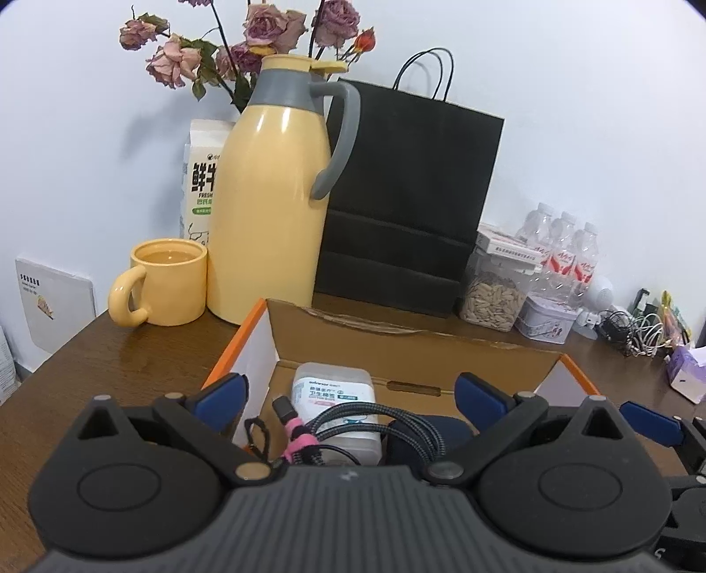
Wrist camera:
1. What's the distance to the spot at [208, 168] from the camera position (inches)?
15.3 in.
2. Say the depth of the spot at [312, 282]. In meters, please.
0.414 m.
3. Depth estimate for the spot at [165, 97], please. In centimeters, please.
49.5 cm.
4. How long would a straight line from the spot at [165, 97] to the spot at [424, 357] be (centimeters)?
66.3 cm.
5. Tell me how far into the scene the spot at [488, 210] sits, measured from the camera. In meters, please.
0.567 m.
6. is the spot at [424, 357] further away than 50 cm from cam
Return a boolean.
False
